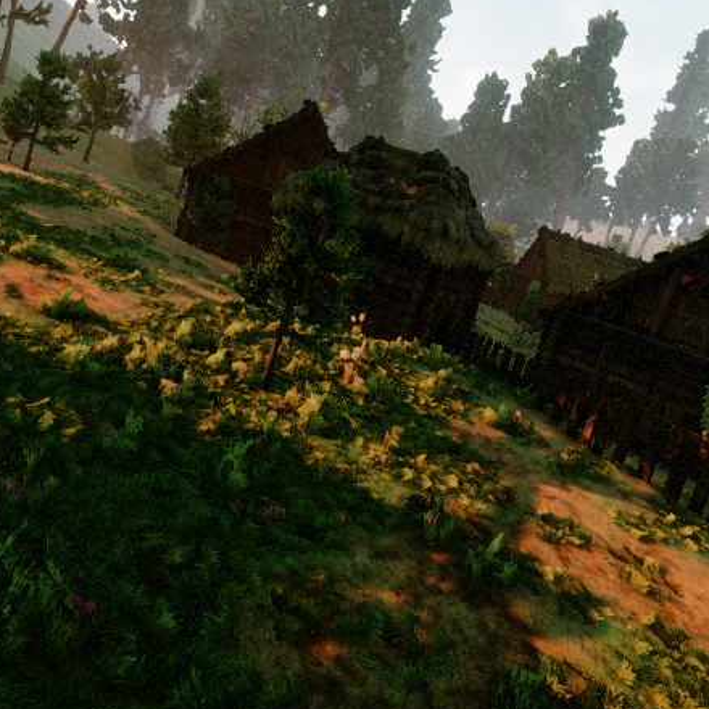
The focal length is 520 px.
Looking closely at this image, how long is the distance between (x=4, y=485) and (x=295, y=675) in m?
2.82

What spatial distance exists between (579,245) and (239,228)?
30.5 meters

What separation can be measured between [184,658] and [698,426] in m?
16.8

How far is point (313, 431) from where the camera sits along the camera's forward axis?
7371 mm

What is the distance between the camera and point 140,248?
15.7 m

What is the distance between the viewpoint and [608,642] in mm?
5064

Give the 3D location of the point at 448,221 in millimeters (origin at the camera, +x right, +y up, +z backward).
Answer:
(2849, 4040, -14994)

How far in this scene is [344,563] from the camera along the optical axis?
497 centimetres

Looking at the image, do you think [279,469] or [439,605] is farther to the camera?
[279,469]

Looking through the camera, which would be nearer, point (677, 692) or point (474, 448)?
point (677, 692)

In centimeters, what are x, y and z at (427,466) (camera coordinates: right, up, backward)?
(105, -153, -750)

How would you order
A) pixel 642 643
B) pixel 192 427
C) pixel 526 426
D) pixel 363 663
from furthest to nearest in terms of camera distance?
pixel 526 426 → pixel 192 427 → pixel 642 643 → pixel 363 663

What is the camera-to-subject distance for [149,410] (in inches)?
248

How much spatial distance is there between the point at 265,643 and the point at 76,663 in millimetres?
1169

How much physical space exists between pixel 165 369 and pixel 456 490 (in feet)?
15.0

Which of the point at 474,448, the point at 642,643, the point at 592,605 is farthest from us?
the point at 474,448

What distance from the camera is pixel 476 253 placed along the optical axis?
53.5 feet

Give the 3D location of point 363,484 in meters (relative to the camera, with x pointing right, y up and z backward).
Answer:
(0.12, -1.53, -6.48)

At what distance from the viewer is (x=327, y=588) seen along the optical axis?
4593 millimetres

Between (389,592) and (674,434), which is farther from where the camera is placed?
(674,434)

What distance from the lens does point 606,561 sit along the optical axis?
6.43m

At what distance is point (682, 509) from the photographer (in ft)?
28.4

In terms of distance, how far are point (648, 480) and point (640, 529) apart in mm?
3083
